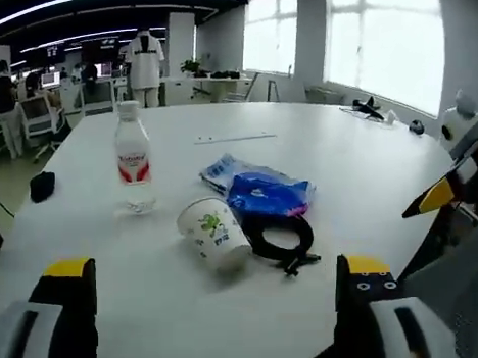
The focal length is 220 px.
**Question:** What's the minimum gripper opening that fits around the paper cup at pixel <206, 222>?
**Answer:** 2.2 inches.

